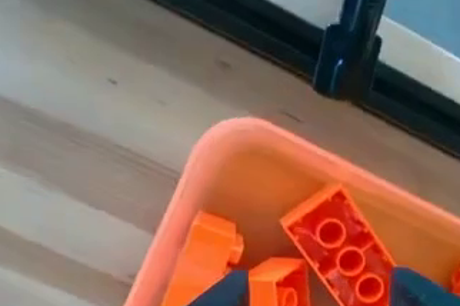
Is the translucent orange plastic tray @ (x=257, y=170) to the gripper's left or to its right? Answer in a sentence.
Measured against the claw, the translucent orange plastic tray @ (x=257, y=170) lies left.
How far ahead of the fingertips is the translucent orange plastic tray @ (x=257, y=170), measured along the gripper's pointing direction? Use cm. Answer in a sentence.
Depth-wise, along the approach, the translucent orange plastic tray @ (x=257, y=170) lies in front of the fingers by 11.9 cm.
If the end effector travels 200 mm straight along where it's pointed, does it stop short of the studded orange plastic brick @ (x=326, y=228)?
No
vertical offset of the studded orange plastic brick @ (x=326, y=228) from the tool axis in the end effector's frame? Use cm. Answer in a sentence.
For the arm to point straight at the studded orange plastic brick @ (x=326, y=228), its up/down shift in the gripper's frame is 2.7 cm down.
